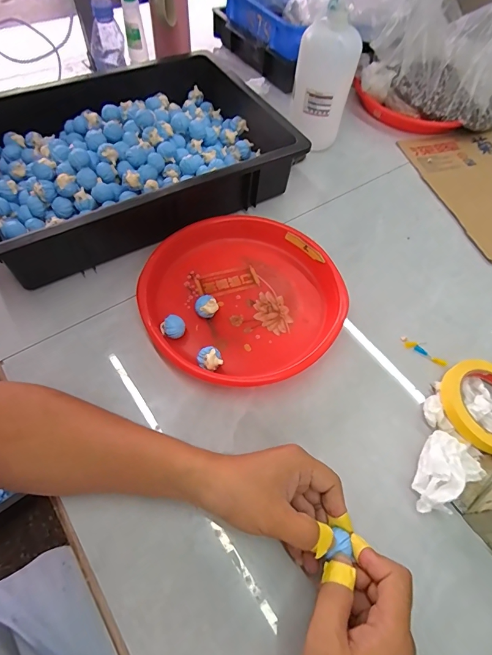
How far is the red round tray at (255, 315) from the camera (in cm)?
48.8
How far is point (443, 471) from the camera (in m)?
0.369
